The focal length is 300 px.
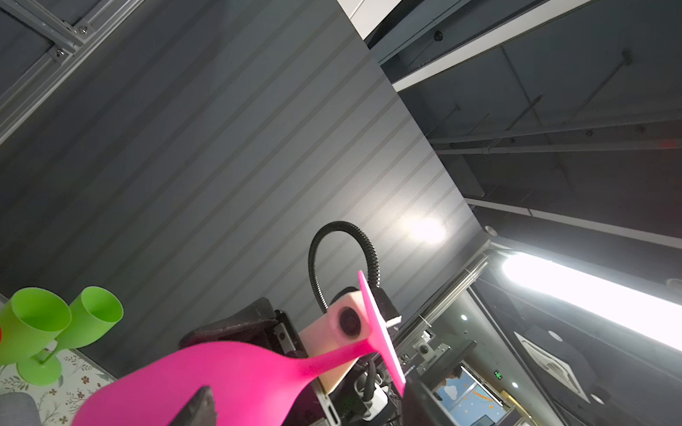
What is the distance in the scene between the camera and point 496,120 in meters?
3.306

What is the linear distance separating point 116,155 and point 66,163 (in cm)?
10.0

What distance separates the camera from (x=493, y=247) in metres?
0.918

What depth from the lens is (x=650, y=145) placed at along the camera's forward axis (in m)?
2.204

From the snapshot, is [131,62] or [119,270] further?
[119,270]

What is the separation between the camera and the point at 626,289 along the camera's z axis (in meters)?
0.618

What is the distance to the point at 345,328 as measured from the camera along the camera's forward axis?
0.714 ft

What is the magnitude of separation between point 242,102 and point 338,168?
0.267 metres

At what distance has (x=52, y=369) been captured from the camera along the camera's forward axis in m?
0.497

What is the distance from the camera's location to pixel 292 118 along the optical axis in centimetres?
70.5

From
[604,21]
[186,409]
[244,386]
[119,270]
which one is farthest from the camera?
[604,21]

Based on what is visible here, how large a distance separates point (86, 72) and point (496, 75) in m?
3.249

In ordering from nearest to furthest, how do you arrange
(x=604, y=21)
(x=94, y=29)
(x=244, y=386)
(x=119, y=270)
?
(x=244, y=386) → (x=94, y=29) → (x=119, y=270) → (x=604, y=21)

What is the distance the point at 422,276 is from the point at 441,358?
21.2 cm

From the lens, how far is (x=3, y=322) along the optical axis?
0.356 metres

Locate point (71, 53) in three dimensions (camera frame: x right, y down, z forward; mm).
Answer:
(-524, -290, 535)

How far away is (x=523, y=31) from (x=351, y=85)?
57.18 inches

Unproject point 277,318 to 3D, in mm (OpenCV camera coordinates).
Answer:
(-58, 89, 256)

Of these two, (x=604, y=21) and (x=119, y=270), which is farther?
(x=604, y=21)

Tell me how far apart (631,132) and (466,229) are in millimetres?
2318

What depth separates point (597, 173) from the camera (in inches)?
108.96

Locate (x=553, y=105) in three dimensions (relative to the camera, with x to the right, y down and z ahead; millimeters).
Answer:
(1756, -835, 2757)

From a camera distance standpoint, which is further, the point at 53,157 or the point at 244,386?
the point at 53,157
